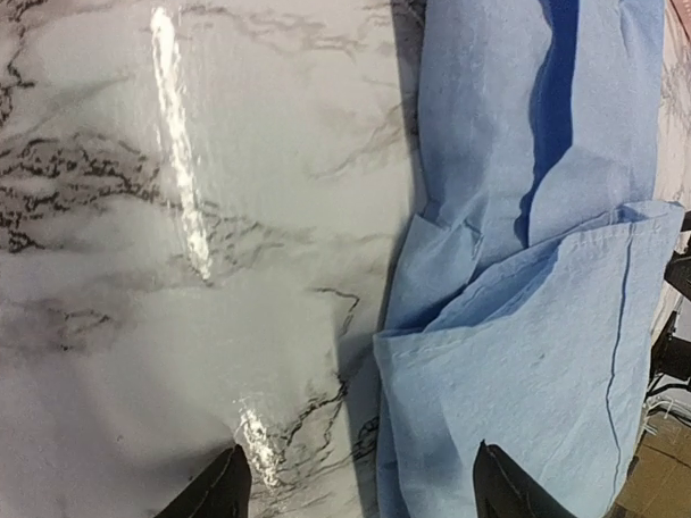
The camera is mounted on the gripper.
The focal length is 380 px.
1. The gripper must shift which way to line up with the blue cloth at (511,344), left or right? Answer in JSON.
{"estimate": "right"}
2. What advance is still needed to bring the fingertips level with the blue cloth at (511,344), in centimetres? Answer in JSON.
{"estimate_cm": 4.3}
